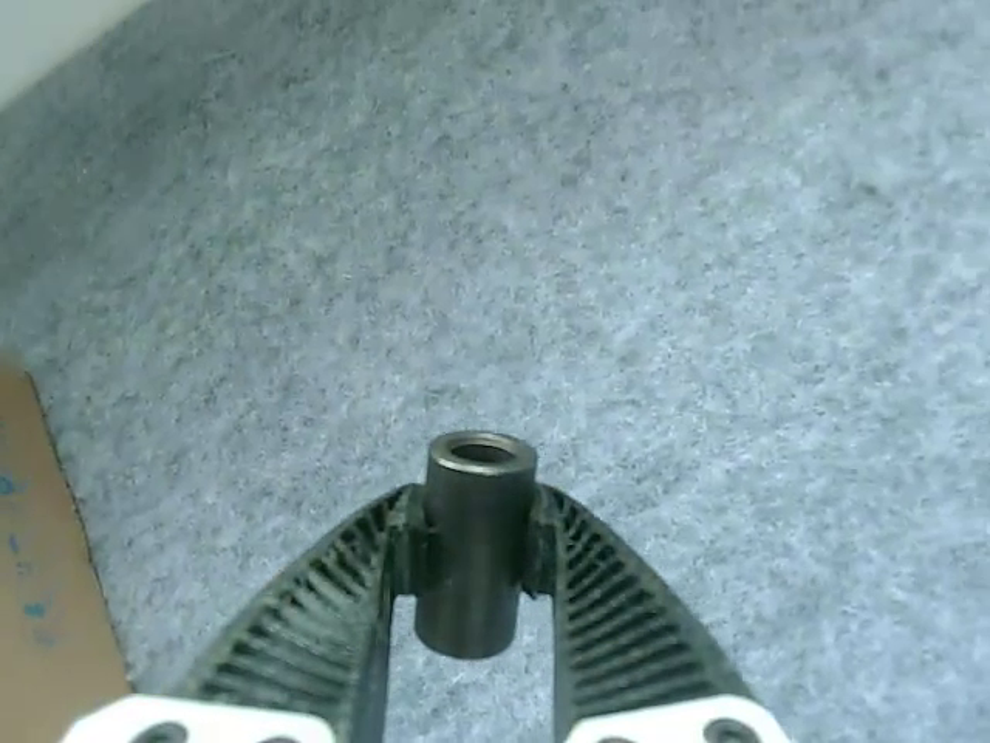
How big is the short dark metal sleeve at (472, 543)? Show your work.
Real size ≈ 3.9 cm
Endpoints: (456, 657), (488, 432)
Size in pixels = √((488 − 456)² + (657 − 432)²) = 227 px
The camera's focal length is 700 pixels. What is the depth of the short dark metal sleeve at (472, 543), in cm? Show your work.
Depth = focal length × real size ÷ size in pixels = 700 × 3.9 ÷ 227 = 12.0 cm
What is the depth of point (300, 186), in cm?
25.9
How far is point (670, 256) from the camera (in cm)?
20.8
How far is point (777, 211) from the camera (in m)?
0.202
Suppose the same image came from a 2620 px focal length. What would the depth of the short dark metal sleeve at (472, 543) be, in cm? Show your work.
Depth = focal length × real size ÷ size in pixels = 2620 × 3.9 ÷ 227 = 45.0 cm
